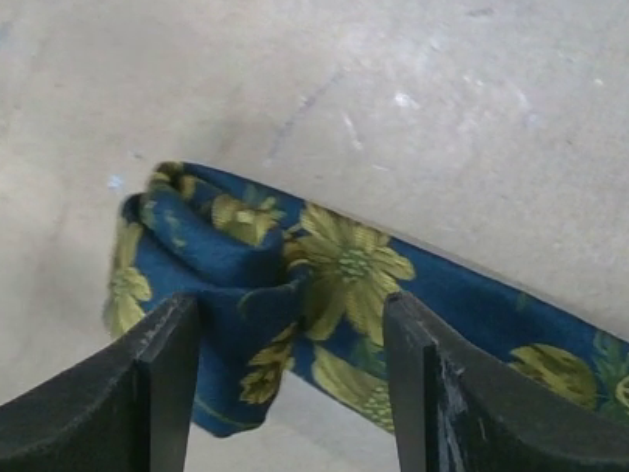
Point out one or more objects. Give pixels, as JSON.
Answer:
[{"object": "tie", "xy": [556, 371]}]

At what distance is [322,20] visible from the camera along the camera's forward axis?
189mm

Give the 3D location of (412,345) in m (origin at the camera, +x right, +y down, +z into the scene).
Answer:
(0.016, 0.018, 0.114)

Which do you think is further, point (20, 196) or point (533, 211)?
point (20, 196)

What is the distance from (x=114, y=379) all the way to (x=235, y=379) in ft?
0.202

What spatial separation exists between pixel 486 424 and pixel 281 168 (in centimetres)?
13.3

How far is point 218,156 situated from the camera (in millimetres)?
210

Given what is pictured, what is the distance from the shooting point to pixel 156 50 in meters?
0.218

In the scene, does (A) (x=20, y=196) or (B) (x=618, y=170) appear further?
(A) (x=20, y=196)

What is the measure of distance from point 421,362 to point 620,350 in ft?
0.225

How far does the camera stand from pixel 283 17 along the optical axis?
194mm

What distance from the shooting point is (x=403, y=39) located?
0.178 m

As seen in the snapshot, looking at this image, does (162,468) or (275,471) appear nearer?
(162,468)

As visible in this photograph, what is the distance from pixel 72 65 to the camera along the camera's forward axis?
0.779 ft

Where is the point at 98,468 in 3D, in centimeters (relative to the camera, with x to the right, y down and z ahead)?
(-2.4, 2.6, 7.4)

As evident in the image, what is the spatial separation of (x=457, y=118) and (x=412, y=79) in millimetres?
16

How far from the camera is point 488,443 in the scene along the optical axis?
0.071m

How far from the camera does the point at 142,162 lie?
226mm
